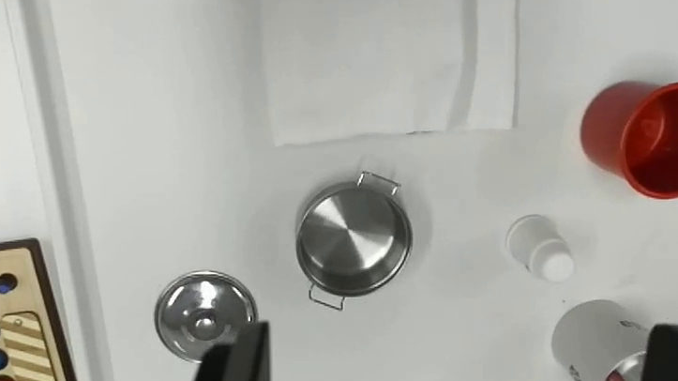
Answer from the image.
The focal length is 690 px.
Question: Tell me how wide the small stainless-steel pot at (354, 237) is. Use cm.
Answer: About 10.3 cm, judging by the image.

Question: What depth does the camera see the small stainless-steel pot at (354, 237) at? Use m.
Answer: Roughly 0.614 m.

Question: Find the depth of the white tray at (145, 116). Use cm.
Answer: The white tray at (145, 116) sits about 56.8 cm away.

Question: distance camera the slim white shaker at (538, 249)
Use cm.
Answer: The slim white shaker at (538, 249) sits about 57.9 cm away.

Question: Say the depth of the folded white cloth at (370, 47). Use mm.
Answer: The depth is 554 mm.

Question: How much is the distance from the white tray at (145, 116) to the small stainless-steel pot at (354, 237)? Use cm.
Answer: Looks like 20.5 cm.

